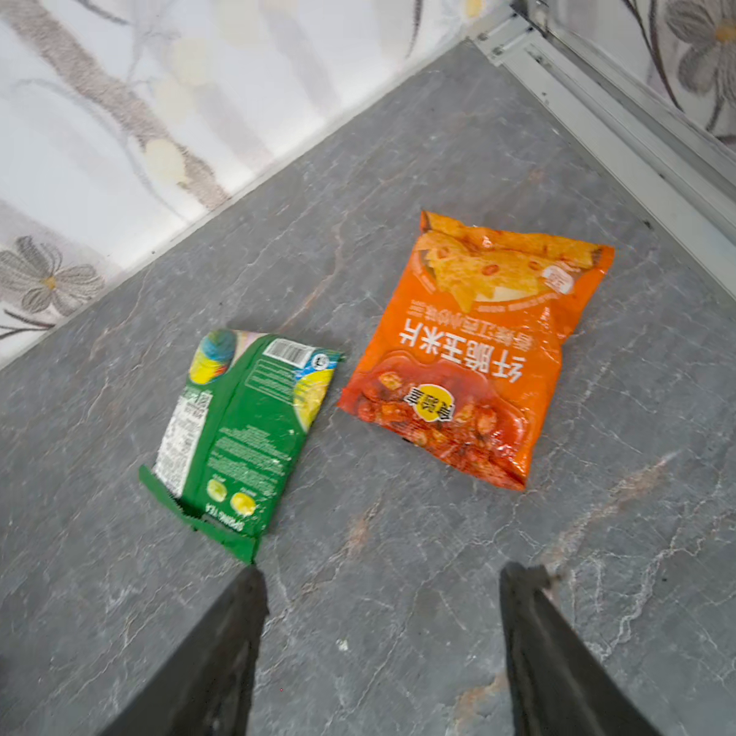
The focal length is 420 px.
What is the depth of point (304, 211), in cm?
39.4
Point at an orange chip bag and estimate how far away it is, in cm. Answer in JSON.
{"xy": [454, 379], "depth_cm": 25.6}
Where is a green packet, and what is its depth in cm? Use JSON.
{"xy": [258, 379], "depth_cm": 30.0}
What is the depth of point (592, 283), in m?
0.23
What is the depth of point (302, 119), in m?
0.45
